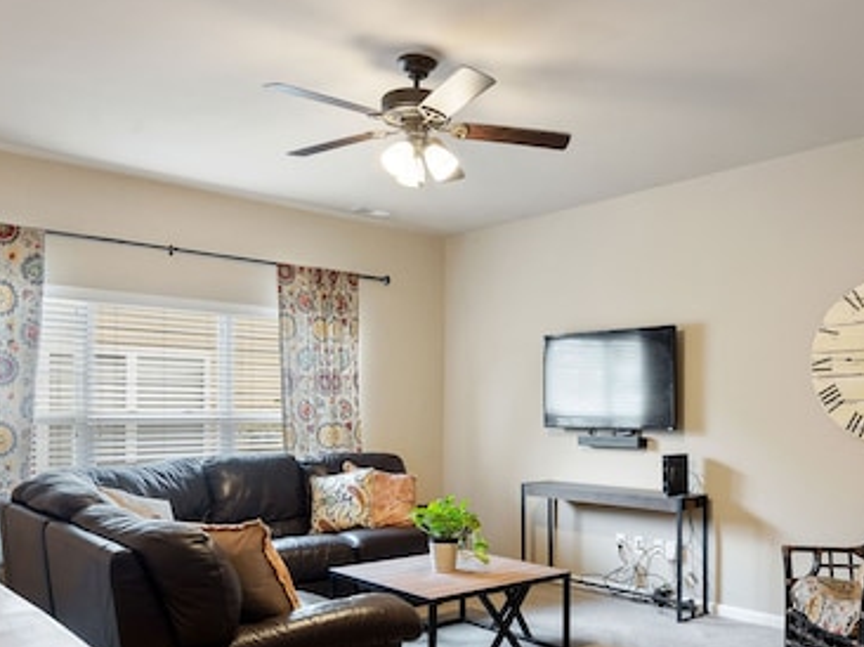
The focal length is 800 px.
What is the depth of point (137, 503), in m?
4.02
